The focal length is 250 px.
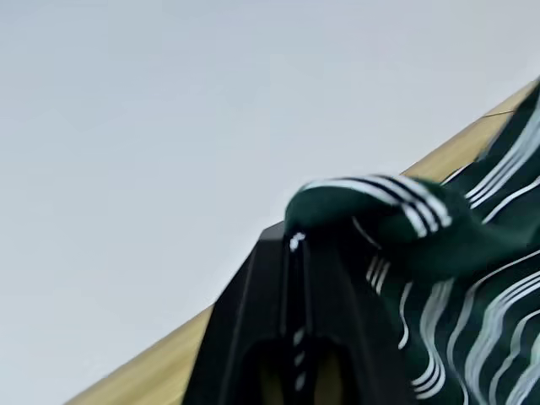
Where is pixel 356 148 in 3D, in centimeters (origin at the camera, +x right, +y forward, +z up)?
(16.2, 51.5, 13.6)

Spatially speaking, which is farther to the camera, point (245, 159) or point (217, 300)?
point (245, 159)

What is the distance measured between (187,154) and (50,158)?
204mm

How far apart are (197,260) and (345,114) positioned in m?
0.40

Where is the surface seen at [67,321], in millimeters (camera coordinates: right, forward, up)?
(-382, 464, -194)

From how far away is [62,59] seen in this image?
0.37m

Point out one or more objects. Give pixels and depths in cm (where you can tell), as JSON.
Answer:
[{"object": "plain white wall", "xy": [169, 101], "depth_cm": 41.9}, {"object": "T-shirt", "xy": [438, 253]}]

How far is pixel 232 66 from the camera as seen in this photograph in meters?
0.43

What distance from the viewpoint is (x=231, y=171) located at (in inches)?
18.54

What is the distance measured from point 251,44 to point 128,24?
0.604ft

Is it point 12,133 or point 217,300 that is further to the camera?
point 12,133

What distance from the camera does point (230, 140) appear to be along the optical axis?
0.46 metres

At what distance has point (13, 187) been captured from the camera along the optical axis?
39.2 centimetres

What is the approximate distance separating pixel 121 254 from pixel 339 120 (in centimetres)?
47.5

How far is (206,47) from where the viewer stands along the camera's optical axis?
1.355ft

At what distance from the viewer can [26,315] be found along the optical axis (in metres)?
0.45

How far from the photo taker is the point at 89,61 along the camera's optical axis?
1.240 ft
